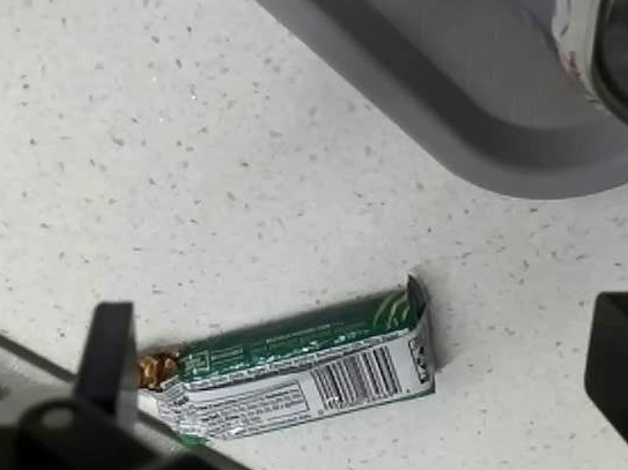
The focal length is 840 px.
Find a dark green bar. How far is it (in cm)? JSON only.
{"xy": [301, 366], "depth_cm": 32.9}
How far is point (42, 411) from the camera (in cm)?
11.4
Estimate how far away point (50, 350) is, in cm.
35.9
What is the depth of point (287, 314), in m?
0.344
